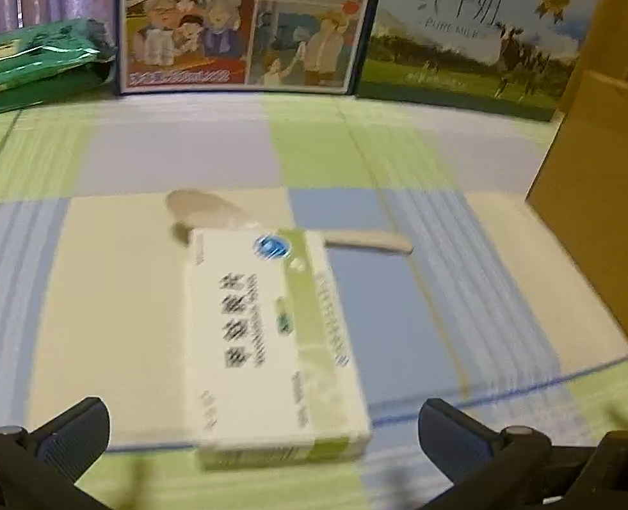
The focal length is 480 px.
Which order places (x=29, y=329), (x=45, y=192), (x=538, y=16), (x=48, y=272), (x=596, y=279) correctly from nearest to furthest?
1. (x=29, y=329)
2. (x=48, y=272)
3. (x=45, y=192)
4. (x=596, y=279)
5. (x=538, y=16)

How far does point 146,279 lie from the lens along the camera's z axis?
24.4 centimetres

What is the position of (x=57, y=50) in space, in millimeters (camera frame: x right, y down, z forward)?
(-206, -174, 328)

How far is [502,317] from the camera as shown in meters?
0.278

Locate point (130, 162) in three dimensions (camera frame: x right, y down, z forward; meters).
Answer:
(-0.127, -0.067, 0.315)

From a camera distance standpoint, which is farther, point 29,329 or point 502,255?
point 502,255

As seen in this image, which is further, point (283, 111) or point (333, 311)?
point (283, 111)

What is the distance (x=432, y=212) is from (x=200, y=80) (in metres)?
0.228

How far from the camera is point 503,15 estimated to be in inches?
16.28

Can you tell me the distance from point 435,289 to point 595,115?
0.183 metres

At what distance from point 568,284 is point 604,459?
0.277 m

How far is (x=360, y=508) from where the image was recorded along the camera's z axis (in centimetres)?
18.0

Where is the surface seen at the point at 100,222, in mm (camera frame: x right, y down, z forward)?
(-128, -21, 268)

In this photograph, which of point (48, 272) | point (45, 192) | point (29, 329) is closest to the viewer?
point (29, 329)

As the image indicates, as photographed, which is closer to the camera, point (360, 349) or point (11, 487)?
point (11, 487)

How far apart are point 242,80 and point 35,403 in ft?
1.068

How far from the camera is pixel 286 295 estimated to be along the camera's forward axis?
222mm

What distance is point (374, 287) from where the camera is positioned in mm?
273

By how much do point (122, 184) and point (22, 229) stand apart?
0.074 metres

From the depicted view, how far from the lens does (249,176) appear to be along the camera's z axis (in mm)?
327

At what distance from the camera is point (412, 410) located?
22.0cm

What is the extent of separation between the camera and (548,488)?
0.077 meters

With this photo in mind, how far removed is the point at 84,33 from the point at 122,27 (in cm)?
4.6
